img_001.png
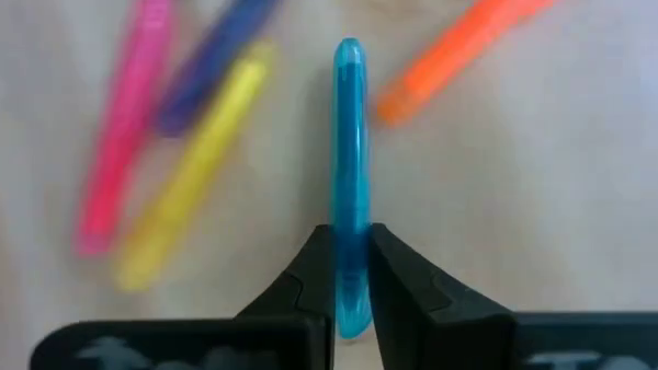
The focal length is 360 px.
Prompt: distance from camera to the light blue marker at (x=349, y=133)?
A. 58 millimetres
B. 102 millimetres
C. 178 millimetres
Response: B

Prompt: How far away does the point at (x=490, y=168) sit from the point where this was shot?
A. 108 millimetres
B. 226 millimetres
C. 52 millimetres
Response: A

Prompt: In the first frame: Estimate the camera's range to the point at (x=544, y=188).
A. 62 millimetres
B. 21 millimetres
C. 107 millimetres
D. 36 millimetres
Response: C

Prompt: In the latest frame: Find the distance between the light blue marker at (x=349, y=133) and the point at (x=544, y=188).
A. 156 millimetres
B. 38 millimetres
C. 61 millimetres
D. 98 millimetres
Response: C

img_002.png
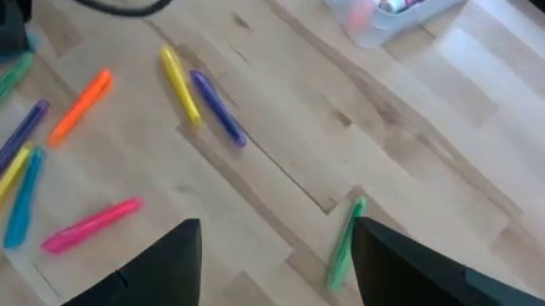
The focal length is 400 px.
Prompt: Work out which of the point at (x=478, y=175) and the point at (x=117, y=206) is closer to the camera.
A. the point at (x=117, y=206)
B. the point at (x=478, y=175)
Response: A

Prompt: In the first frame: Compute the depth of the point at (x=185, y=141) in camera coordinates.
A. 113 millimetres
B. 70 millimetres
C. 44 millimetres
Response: A

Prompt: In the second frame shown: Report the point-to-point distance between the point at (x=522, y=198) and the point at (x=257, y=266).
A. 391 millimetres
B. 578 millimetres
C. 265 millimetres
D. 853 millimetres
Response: C

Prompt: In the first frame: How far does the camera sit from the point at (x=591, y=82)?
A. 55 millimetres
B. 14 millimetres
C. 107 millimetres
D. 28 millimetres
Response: C

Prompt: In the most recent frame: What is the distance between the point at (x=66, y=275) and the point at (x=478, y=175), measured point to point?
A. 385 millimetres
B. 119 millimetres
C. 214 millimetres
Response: A

